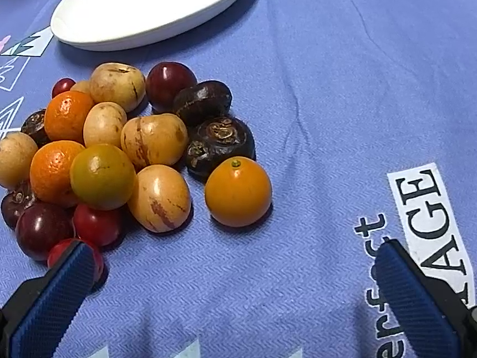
The lone orange has a width of 3.8cm.
Looking through the camera, the lone orange is about 18.0cm away.
